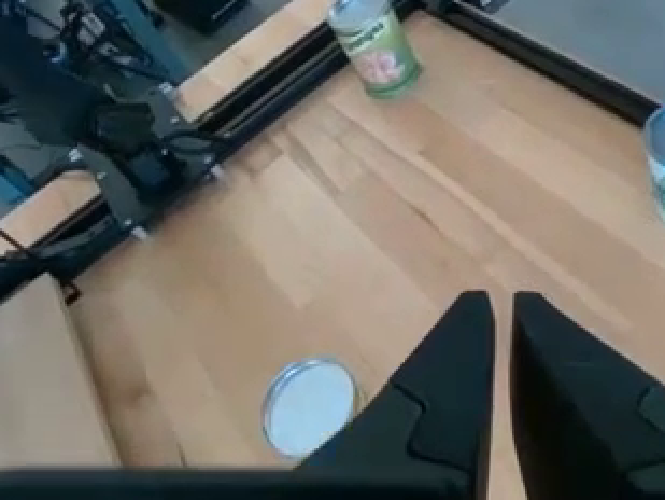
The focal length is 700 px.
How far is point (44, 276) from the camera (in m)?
0.704
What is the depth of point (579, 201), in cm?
60.0
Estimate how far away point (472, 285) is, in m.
0.585
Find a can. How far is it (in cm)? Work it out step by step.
Location: (364, 24)
Opposite edges: (349, 55), (401, 29)
Span in the image = √((401 - 349)² + (55 - 29)²) = 58 px
Physical span ≈ 6.1 cm
Distance from the camera = focal length · physical span / span in the image = 700 · 6.1 / 58 = 73.6 cm
